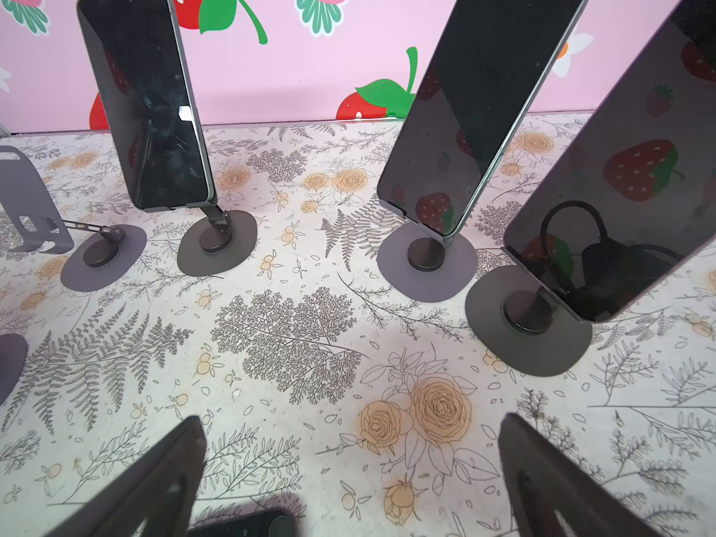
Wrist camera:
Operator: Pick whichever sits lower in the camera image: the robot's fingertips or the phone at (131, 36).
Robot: the robot's fingertips
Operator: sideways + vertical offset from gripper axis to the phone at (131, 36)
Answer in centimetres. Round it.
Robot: 16 left, then 13 up
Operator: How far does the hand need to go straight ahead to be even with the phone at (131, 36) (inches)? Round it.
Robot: 8
